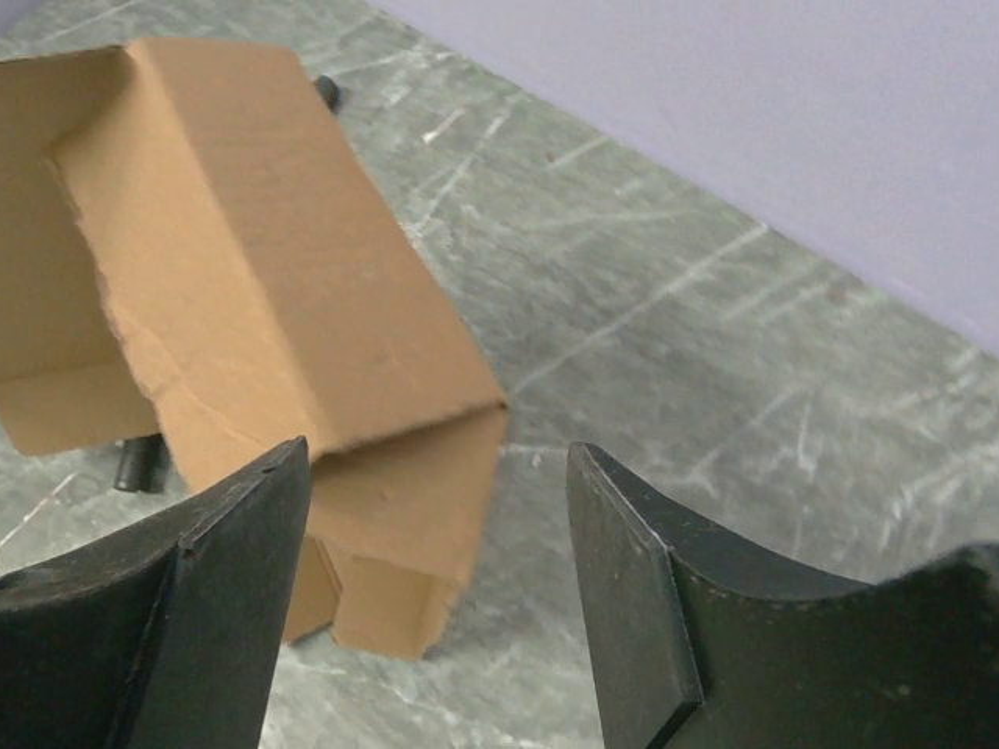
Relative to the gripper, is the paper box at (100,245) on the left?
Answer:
Yep.
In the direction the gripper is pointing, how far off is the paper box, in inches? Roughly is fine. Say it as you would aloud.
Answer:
Four inches.
